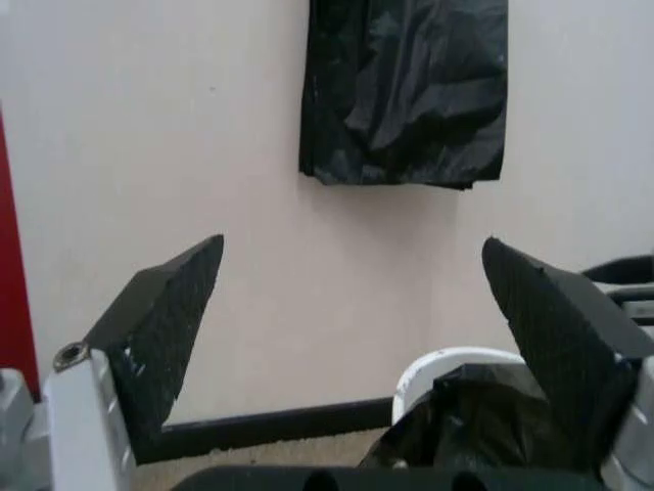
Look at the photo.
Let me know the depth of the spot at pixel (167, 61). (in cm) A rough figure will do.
Around 48 cm.
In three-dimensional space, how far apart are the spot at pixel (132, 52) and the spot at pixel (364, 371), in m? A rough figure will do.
Around 0.57 m.
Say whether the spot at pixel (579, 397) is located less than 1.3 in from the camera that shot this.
No.
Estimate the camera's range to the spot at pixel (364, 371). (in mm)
Around 677 mm.
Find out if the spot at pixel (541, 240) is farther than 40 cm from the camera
Yes.
